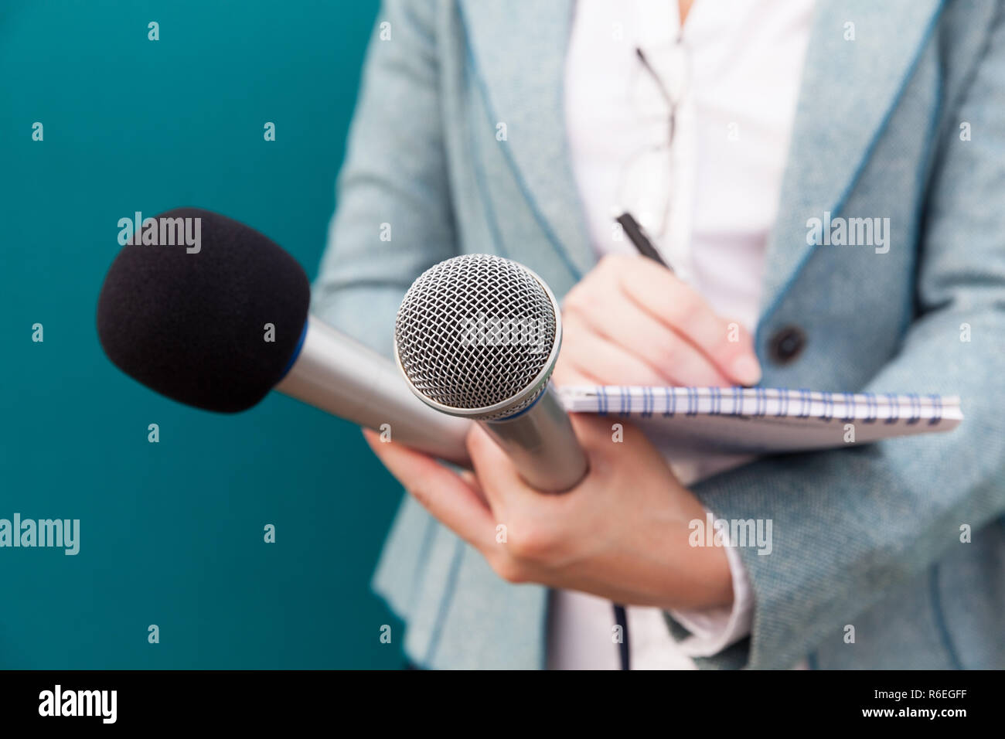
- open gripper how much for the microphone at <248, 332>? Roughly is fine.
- 65 millimeters.
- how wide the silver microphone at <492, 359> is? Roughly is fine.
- 49 millimeters.
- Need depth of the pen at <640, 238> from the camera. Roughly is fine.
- 433 millimeters.
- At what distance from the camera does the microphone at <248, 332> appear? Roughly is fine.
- 323 millimeters.
